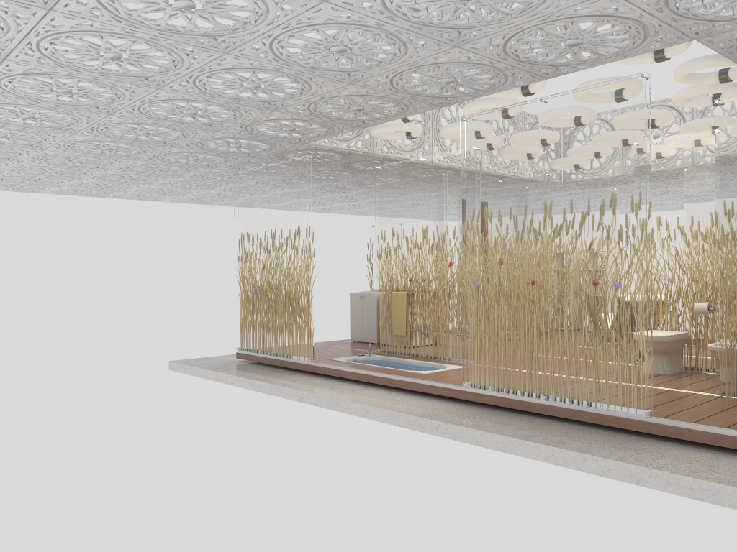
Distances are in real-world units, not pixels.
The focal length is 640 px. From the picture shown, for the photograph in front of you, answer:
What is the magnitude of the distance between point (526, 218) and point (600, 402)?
1.66m

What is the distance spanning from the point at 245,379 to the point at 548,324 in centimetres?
398

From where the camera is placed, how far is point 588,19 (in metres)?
4.27

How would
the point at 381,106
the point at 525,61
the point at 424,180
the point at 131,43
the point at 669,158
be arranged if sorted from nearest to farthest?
the point at 131,43 < the point at 525,61 < the point at 381,106 < the point at 669,158 < the point at 424,180

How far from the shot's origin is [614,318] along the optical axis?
500cm

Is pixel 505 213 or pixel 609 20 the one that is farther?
pixel 505 213

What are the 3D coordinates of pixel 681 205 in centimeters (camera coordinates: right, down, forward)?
(345, -77, 703)

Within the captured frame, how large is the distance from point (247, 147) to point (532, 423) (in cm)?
519

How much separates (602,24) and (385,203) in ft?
15.4

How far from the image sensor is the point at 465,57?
5.03m

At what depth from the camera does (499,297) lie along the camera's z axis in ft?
19.1

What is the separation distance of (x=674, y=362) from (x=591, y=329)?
7.80 feet

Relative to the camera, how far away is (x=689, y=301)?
6983mm

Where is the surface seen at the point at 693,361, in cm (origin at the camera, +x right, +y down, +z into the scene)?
(354, 93, 696)

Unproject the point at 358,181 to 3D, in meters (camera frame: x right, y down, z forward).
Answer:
(-0.19, -1.73, 11.66)

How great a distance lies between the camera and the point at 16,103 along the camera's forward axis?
6176mm

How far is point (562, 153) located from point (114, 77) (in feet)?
12.6

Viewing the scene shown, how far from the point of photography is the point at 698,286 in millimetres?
6908

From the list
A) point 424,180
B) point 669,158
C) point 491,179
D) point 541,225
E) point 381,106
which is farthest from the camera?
point 424,180

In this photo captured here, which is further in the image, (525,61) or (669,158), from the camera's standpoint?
(669,158)

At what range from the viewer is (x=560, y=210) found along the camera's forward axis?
210 inches

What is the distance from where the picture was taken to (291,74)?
5353 mm

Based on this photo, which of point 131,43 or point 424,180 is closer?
point 131,43
